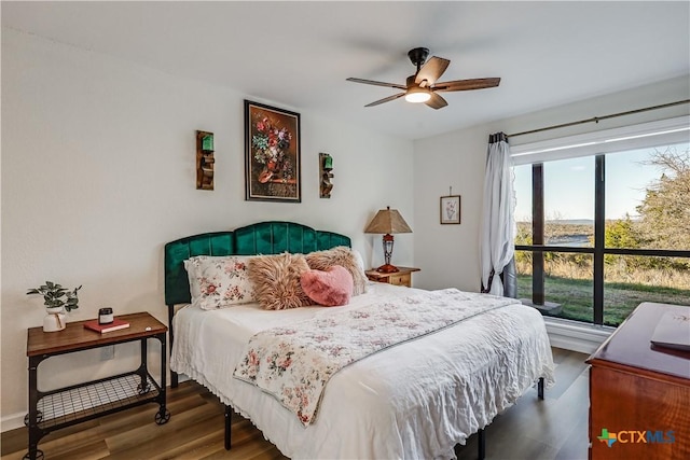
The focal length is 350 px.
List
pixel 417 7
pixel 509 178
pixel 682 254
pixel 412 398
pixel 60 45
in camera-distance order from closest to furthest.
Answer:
1. pixel 412 398
2. pixel 417 7
3. pixel 60 45
4. pixel 682 254
5. pixel 509 178

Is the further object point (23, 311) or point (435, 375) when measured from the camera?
point (23, 311)

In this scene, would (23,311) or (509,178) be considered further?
(509,178)

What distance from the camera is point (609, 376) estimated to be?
1051 mm

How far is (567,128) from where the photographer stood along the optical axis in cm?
358

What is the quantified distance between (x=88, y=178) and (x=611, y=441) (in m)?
3.12

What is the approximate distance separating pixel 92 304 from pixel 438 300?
2.49 meters

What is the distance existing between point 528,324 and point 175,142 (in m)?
2.98

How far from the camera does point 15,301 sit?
2197 mm

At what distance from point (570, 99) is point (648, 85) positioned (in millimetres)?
582

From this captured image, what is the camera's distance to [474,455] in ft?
6.40

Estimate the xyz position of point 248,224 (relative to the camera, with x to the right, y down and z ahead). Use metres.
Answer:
(-0.91, -0.05, 3.30)

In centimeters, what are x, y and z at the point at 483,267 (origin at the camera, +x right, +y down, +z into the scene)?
(162, 44, 407)

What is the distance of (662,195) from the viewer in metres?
3.17

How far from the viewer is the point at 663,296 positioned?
3184 millimetres

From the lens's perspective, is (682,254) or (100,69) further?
(682,254)

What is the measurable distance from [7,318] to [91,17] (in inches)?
75.1

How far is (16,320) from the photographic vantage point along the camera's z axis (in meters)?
2.20

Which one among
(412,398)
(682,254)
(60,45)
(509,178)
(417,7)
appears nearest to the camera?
(412,398)

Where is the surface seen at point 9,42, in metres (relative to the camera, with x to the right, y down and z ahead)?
(-2.09, -1.17, 2.17)

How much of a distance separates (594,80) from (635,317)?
93.4 inches

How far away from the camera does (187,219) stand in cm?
292

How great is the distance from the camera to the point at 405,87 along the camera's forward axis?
2.45 m
